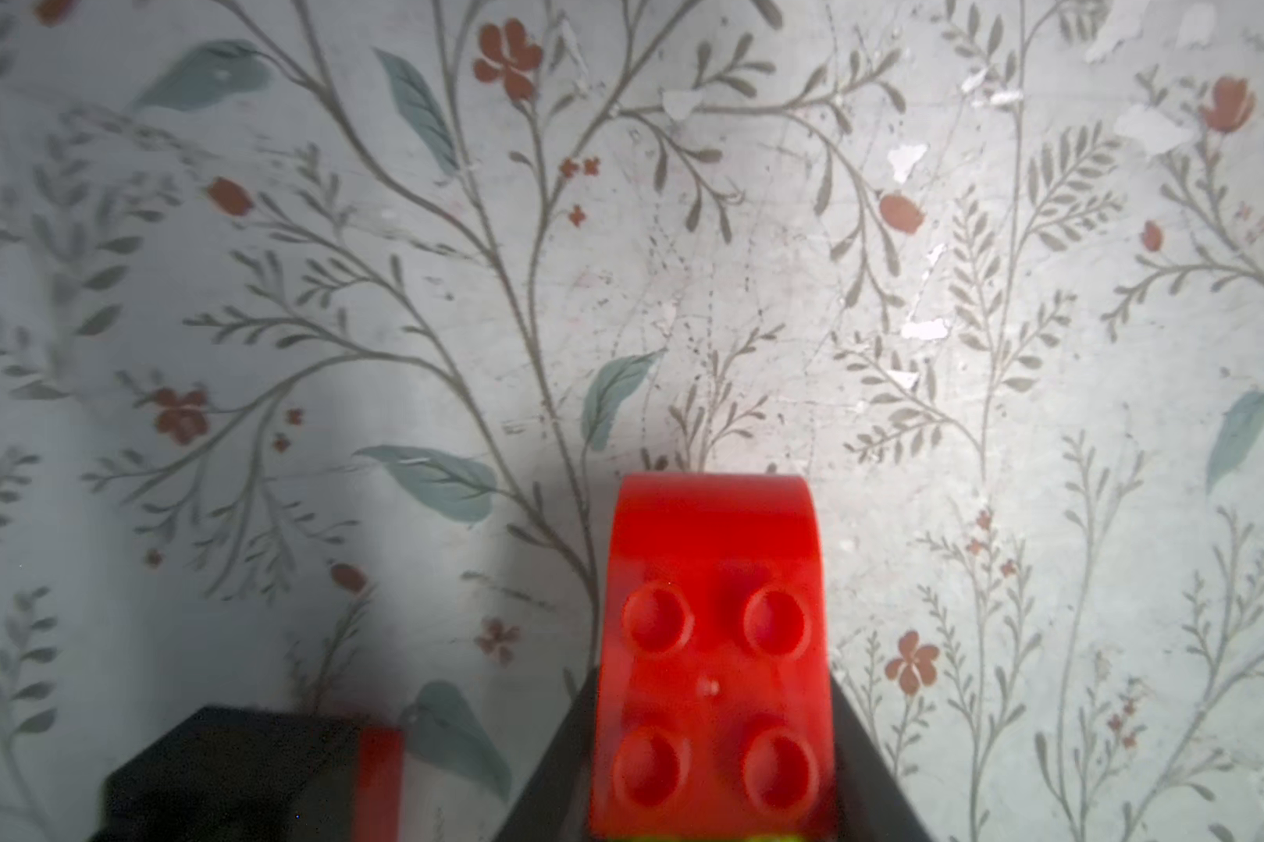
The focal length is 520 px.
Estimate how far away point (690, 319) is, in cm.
12.1
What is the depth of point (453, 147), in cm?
11.7
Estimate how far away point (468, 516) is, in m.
0.12
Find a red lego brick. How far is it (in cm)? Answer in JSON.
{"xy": [714, 678], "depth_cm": 7.1}
